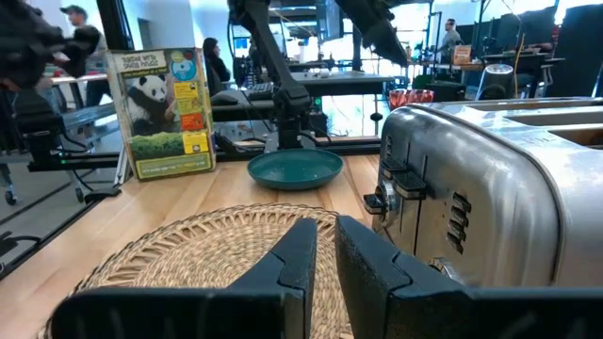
Prompt: Sliding the chrome toaster straight sideways in the image until it meets the panda-cover book, which direction would it travel: left or right?
A) left
B) right
Response: A

Prompt: If the robot turns its camera a little to the left, does the panda-cover book move toward the middle of the view?
A) yes
B) no
Response: A

Prompt: If the robot kept only the left half of the image, would the chrome toaster still be visible?
A) no
B) yes
Response: A

Prompt: Suppose a person claims the chrome toaster is closer to the lens than the panda-cover book. Is that person wrong or right?
A) wrong
B) right
Response: B

Prompt: If the photo were read like a map with north at the top, which of the panda-cover book or the chrome toaster would be further north?
A) the chrome toaster
B) the panda-cover book
Response: B

